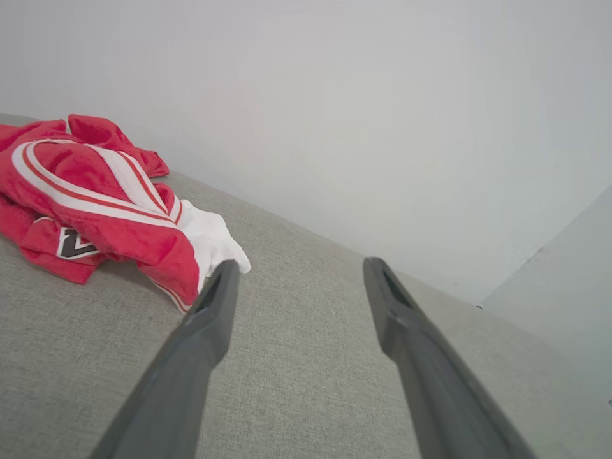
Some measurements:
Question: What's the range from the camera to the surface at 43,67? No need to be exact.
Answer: 44cm

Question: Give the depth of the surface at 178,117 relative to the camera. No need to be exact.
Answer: 50cm

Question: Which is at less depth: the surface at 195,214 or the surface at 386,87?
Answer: the surface at 195,214

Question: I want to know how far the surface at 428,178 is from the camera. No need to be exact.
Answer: 59cm

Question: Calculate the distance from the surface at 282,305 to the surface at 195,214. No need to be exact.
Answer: 12cm

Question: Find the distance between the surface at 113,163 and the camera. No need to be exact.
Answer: 22cm

